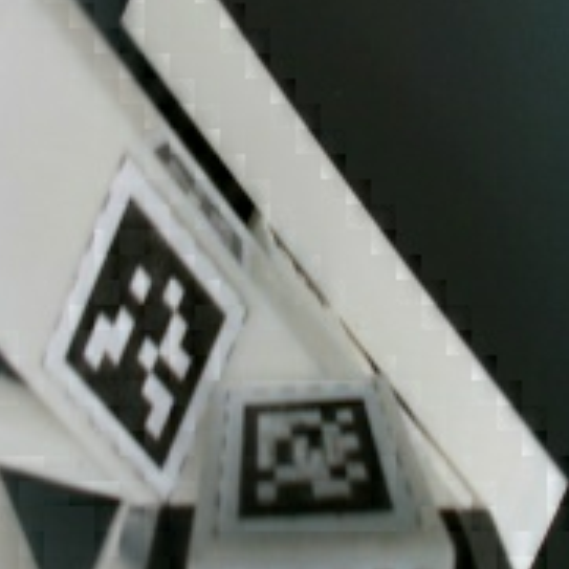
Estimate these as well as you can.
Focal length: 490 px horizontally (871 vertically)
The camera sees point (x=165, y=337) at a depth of 0.08 m.
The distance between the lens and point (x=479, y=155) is 0.19 m.
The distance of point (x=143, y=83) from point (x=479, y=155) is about 0.12 m.
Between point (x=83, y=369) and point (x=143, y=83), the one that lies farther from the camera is point (x=143, y=83).
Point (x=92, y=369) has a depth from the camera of 0.08 m.
